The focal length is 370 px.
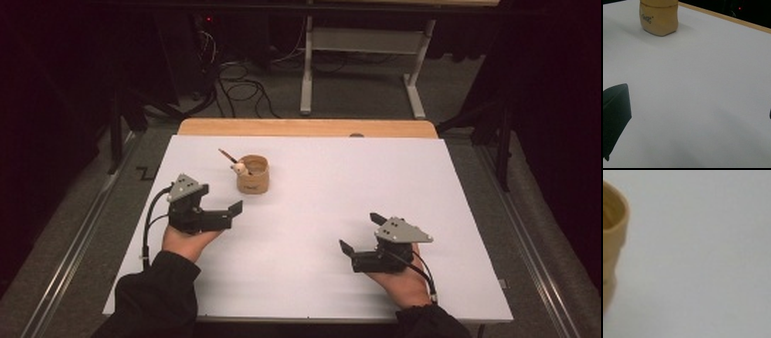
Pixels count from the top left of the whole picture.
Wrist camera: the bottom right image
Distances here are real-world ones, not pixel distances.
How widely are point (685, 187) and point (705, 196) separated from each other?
0.95 inches

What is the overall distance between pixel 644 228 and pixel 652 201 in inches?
1.99

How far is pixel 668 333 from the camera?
249mm

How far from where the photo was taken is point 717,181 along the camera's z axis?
45.3 centimetres

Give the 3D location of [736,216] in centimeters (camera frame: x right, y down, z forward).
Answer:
(4.7, -3.7, 40.1)

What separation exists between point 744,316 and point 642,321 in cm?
8.0

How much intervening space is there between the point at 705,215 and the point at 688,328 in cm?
15.8

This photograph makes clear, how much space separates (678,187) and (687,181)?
0.84 inches

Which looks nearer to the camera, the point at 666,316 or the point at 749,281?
the point at 666,316

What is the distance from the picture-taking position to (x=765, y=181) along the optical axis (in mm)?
486

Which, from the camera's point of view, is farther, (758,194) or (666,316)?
(758,194)

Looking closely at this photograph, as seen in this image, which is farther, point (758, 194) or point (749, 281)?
point (758, 194)

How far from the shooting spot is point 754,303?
0.301 meters

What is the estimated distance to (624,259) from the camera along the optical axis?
0.973 ft

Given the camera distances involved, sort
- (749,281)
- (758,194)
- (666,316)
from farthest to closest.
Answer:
(758,194)
(749,281)
(666,316)

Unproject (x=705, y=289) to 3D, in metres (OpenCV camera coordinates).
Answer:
(0.013, 0.028, 0.297)

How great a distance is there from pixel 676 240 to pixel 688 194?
0.292 feet

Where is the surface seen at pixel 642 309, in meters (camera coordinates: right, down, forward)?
(-0.031, 0.039, 0.258)

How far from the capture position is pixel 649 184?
0.404 m

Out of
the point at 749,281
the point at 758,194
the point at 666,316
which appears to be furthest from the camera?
the point at 758,194

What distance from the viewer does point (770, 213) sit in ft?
1.395

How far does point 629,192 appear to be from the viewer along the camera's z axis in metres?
0.380

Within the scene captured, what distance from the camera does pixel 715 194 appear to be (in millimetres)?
427
